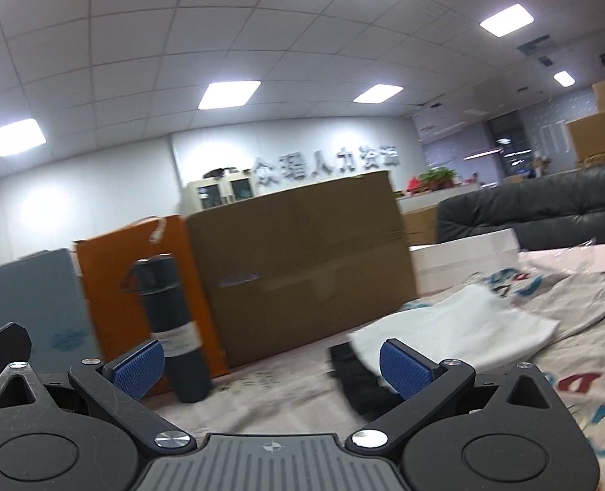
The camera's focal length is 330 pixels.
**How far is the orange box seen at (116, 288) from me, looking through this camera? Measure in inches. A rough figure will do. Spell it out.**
eighteen inches

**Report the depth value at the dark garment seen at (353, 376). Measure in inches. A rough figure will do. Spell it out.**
fourteen inches

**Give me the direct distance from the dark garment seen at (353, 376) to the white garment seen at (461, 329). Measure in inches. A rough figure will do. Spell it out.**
six inches

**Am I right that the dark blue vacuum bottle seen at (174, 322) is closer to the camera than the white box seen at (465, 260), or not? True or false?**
true

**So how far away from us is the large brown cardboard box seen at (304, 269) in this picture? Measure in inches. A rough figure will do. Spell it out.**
twenty-four inches

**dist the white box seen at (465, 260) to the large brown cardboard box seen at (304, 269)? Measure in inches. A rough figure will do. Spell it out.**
fifteen inches

